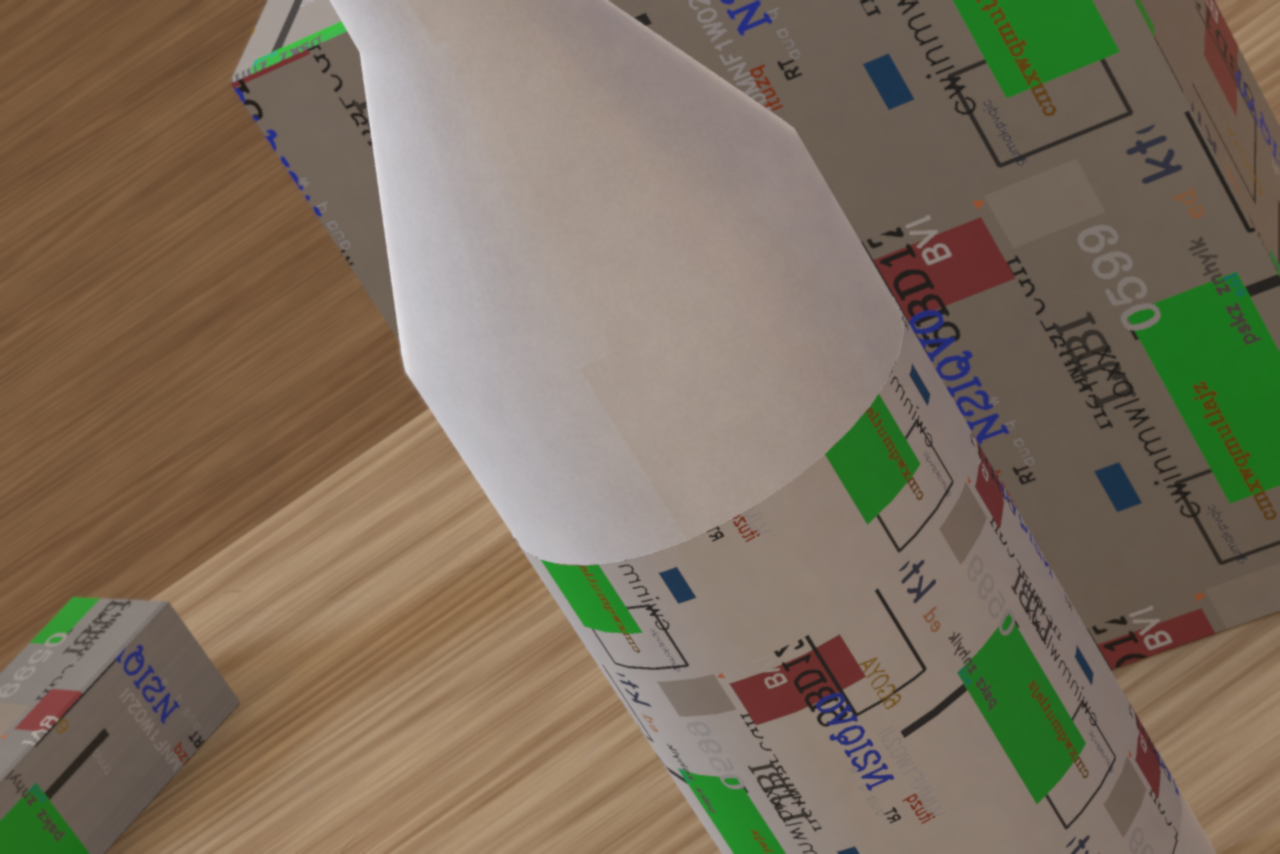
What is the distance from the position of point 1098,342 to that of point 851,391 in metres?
0.15

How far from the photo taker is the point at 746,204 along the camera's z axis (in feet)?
2.04

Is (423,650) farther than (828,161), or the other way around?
(423,650)

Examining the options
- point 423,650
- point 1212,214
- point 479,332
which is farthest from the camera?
point 423,650

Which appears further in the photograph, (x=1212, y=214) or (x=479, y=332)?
(x=1212, y=214)

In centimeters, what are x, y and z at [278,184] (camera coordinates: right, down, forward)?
(-29.0, -19.5, 314.8)

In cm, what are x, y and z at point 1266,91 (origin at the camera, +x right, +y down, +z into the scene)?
(15.9, -8.5, 99.6)

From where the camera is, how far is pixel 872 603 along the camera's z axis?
0.64 m

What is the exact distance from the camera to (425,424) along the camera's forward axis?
109.0cm

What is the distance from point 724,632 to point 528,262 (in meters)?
0.07

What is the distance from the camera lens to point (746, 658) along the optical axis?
2.114ft

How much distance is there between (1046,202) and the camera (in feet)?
2.50

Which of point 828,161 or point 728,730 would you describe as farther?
point 828,161

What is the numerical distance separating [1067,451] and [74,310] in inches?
95.41

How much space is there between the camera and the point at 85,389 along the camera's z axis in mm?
3004

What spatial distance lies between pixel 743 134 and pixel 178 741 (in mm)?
410

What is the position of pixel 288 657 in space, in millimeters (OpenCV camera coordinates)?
(-91, 60, 1018)

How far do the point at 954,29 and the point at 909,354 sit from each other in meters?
0.11

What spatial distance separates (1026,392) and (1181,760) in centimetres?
8.0

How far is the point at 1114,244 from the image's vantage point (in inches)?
30.08

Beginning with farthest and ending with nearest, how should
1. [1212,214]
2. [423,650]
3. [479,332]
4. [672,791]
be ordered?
1. [423,650]
2. [672,791]
3. [1212,214]
4. [479,332]

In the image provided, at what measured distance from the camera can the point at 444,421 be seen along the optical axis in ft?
2.11

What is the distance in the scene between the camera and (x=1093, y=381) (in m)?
0.78
